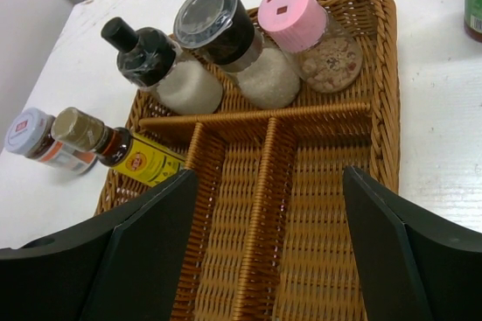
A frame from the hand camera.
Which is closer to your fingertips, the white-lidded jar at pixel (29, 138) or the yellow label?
The yellow label

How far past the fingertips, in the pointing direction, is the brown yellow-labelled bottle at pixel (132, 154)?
Approx. 9.5 centimetres

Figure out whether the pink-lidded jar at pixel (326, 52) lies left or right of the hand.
Right

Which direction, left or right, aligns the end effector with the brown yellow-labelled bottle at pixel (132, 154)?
Left

